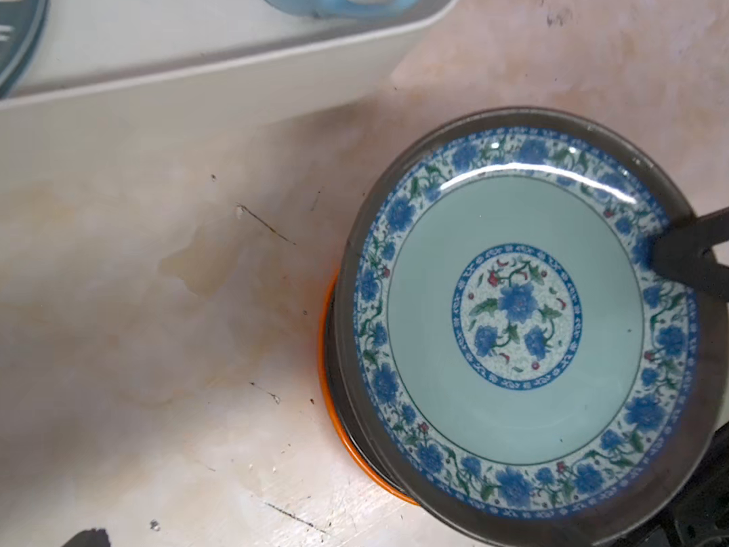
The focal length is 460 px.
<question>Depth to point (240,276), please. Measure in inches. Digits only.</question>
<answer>8.9</answer>
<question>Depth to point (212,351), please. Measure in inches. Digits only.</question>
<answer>8.4</answer>
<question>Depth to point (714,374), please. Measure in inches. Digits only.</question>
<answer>7.4</answer>
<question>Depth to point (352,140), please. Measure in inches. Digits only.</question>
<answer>10.5</answer>
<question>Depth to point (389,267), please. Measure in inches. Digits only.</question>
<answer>6.8</answer>
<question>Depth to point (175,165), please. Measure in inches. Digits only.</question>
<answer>8.8</answer>
